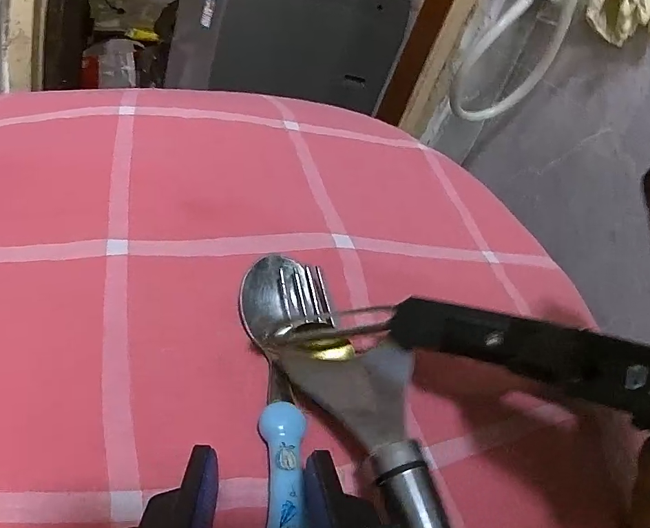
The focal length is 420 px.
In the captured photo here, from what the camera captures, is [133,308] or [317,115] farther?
[317,115]

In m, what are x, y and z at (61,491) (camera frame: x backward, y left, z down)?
(-0.088, 0.073, 0.061)

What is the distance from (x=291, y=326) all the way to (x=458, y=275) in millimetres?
108

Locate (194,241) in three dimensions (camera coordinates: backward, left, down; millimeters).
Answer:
(-175, 55, -10)

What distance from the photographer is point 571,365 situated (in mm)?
106

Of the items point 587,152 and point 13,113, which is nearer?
point 13,113

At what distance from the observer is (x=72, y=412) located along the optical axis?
0.352 feet

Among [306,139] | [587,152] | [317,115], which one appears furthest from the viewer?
[587,152]

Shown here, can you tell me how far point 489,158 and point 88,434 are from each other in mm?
850

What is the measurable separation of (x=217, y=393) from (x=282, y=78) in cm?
101.3

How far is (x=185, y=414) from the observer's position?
121 mm

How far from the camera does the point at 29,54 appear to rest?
0.456m

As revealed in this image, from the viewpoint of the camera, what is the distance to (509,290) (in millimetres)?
227

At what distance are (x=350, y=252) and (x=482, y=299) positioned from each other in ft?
0.245

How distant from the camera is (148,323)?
141 millimetres

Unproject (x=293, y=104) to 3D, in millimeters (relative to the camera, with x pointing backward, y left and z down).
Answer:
(-293, 19, -116)

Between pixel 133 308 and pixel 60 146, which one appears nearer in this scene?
pixel 133 308

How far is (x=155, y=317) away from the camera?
5.69 inches

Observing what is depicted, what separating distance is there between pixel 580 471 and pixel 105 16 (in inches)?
78.51

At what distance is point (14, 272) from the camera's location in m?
0.135

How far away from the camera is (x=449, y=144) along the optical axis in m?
0.824

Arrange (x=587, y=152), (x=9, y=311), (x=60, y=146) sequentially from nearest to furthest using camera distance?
1. (x=9, y=311)
2. (x=60, y=146)
3. (x=587, y=152)

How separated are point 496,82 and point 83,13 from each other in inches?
48.00
